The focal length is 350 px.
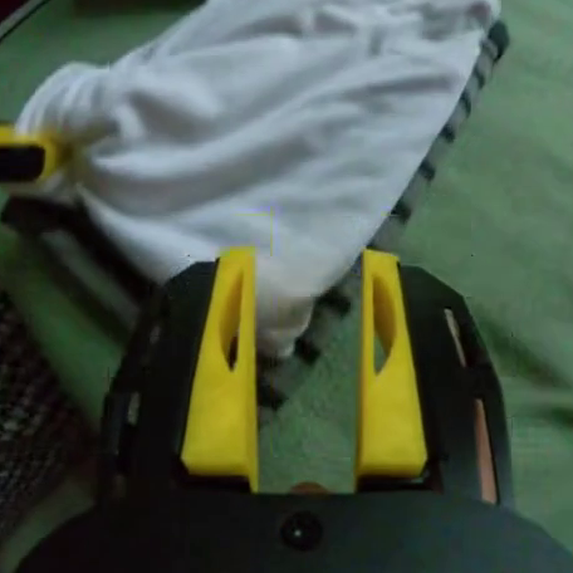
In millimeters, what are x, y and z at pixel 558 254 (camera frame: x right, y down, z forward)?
(181, -19, 191)

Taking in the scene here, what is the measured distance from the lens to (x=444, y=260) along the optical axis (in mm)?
205

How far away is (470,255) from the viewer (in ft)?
0.664

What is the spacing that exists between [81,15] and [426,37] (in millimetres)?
470

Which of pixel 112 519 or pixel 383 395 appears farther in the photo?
pixel 383 395

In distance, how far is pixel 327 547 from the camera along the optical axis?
0.148 ft

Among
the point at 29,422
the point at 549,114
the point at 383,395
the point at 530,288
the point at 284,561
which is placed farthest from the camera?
the point at 29,422

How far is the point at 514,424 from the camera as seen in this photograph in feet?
0.570

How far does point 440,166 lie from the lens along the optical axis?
0.723 feet

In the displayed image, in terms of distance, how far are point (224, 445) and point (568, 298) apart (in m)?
0.228

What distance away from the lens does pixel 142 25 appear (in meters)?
0.333

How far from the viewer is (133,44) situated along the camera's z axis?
1.065 feet

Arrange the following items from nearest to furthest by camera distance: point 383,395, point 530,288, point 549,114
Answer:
point 383,395
point 530,288
point 549,114

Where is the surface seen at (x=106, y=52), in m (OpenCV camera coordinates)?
(-0.217, -0.267, 0.327)

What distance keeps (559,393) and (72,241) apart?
0.346 metres

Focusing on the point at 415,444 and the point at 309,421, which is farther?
the point at 309,421

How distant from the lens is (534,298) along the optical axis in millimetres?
188

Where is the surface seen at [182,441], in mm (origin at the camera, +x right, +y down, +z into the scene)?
(-21, 31, 66)

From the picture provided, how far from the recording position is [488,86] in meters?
0.237

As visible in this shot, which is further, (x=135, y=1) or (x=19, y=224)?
(x=135, y=1)

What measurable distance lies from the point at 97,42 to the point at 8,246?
0.877ft

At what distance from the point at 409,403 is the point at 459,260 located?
162 mm

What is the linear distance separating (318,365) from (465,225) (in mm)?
130
